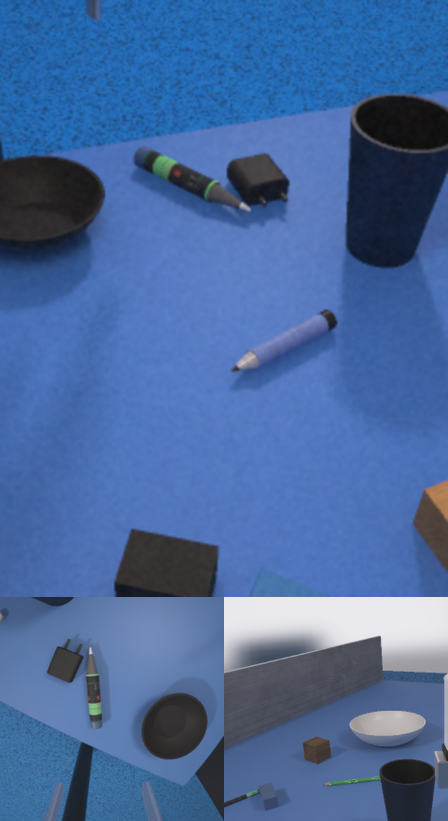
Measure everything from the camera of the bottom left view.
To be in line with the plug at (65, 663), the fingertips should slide 5.3 centimetres to the left.
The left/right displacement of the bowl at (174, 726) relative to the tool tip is 11.9 centimetres to the right.
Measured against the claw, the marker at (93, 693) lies left.
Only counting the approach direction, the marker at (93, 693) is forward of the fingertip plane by 13.3 centimetres.
